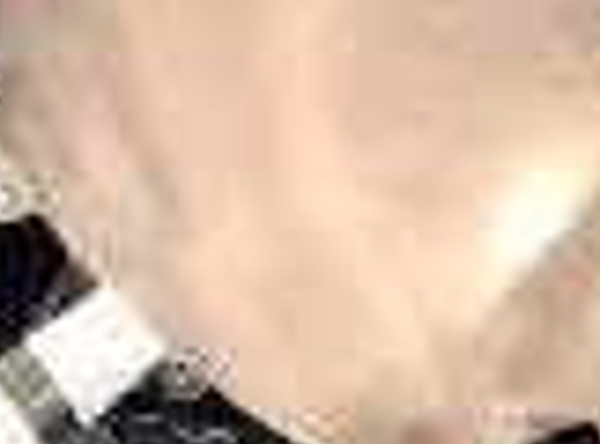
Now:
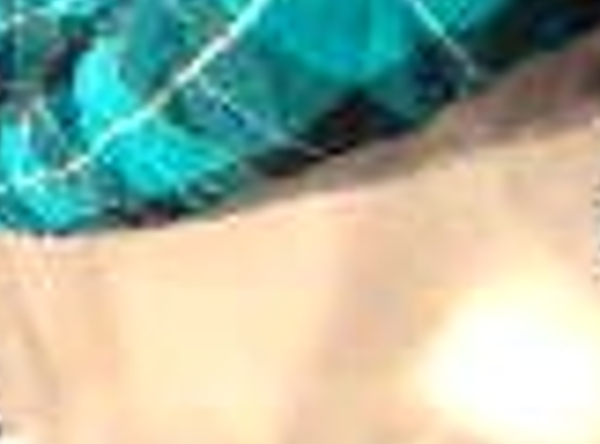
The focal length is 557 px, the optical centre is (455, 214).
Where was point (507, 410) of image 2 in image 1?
out of view
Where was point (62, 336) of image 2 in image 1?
[205, 176]
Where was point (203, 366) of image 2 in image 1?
[453, 212]
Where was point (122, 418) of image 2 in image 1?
[292, 275]
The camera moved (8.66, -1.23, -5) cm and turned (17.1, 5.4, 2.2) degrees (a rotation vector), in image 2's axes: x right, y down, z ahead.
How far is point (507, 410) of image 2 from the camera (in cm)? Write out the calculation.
Match in image 1: out of view, so can't triangulate
Estimated depth ≈ 15.5 cm
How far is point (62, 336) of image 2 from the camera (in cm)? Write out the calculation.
Match in image 1: (205, 176)
Lens distortion: too large to triangulate
Estimated depth ≈ 26.4 cm
